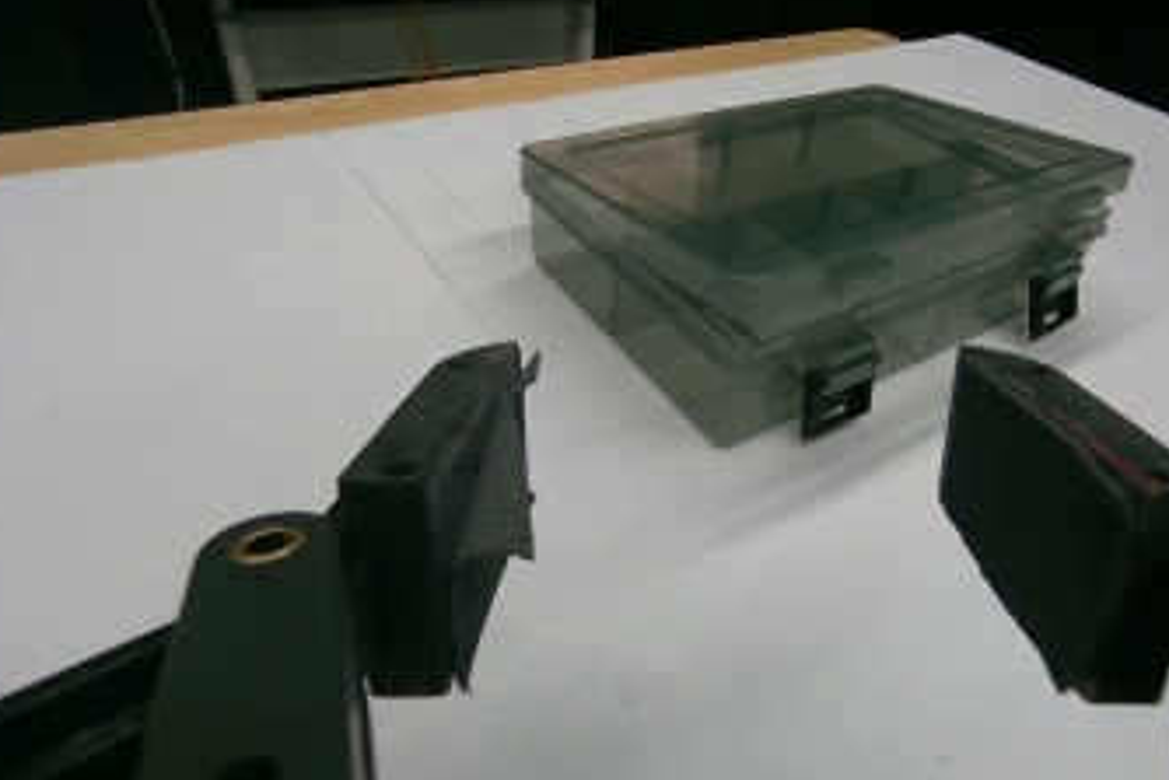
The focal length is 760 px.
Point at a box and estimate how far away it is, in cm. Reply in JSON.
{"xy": [838, 274], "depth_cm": 21.5}
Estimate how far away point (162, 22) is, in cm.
141.5
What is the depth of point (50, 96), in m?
1.305
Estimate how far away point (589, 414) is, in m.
0.241
